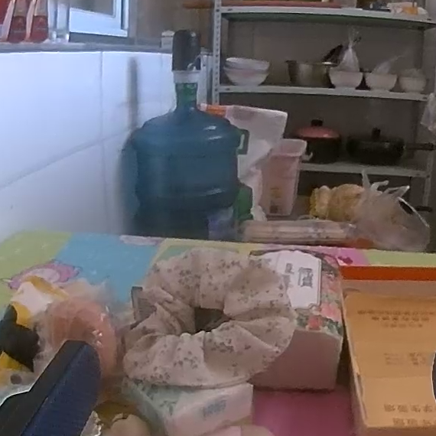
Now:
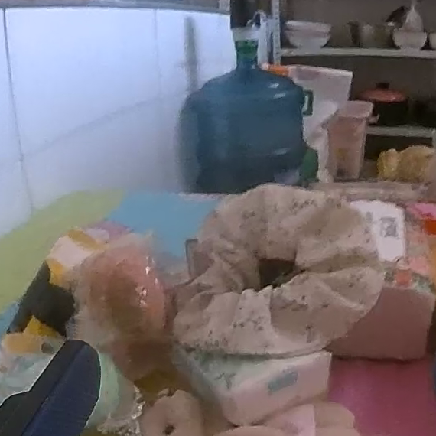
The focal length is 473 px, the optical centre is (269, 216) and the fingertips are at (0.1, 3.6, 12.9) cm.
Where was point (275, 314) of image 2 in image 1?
[207, 354]
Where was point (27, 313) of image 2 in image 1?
out of view
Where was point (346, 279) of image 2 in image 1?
[264, 326]
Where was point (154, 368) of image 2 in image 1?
[107, 399]
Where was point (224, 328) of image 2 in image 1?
[166, 365]
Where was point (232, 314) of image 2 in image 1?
[173, 354]
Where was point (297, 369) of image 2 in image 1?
[225, 398]
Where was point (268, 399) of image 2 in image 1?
[203, 422]
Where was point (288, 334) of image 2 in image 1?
[218, 370]
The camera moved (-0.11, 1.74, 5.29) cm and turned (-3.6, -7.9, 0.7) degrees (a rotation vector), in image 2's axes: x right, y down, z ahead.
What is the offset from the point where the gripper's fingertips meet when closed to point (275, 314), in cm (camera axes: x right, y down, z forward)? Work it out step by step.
Match in image 1: (207, 354)
Lens distortion: small
Without the rotation = (207, 354) rotated by (3.6, 7.9, -0.7) degrees = (275, 322)
Parallax in y = 322 - 314 = 8 px, too small to triangulate
Depth ~ 21.5 cm
Right of the camera = (x - centre x) * depth / focal length = (275 - 269) * 21.5 / 473 = 0.3 cm
Down from the camera = (y - centre y) * depth / focal length = (314 - 216) * 21.5 / 473 = 4.5 cm
From the fingertips = (right, down, depth) - fingertips = (0.3, 4.5, 21.5) - (0.1, 3.6, 12.9) = (0.2, 0.9, 8.6) cm
Between the fingers? no
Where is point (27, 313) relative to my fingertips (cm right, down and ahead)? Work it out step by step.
Match in image 1: out of view, so can't triangulate
Depth ~ 25.5 cm
Right of the camera ~ -14.6 cm
Down from the camera ~ 5.9 cm
From the fingertips = (right, down, depth) - fingertips = (-14.6, 5.9, 25.5) - (0.1, 3.6, 12.9) = (-14.7, 2.3, 12.6) cm
Between the fingers? no
